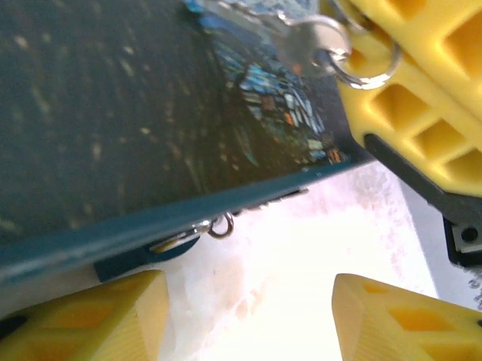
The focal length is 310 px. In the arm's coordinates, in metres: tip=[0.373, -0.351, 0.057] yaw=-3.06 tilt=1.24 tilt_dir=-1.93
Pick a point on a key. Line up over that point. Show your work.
Key: at (301, 37)
Going straight down, the gripper lands at: (169, 301)
Error right in the image ≈ -0.041 m, ignoring height (the point only appears right of the landing spot because of the viewpoint)
Error up in the image ≈ 0.034 m
Image right, in the arm's axes = (cos(yaw), sin(yaw)) = (cos(-3.06), sin(-3.06)) = (-0.997, -0.082)
Image up, in the arm's axes = (-sin(yaw), cos(yaw)) = (0.082, -0.997)
Move = error right × image right + error up × image up = -0.041 × (-0.997, -0.082) + 0.034 × (0.082, -0.997) = (0.044, -0.031) m
Target = tip + move = (0.373, -0.351) + (0.044, -0.031) = (0.417, -0.382) m
Length of the move = √(0.044² + (-0.031)²) = 0.054 m
Already lined up (within 0.02 m)? 0.054 ≥ 0.02, so no
